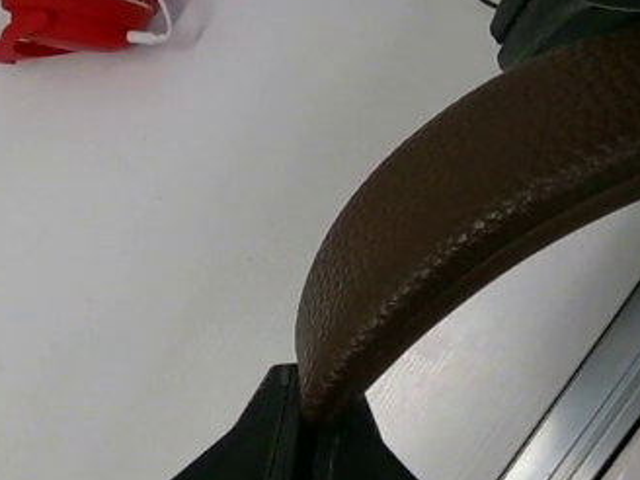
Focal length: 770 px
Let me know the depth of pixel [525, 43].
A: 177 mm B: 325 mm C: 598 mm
A: 177 mm
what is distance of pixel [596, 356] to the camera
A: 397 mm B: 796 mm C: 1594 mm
A: 397 mm
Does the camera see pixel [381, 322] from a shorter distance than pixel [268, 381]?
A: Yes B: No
A: Yes
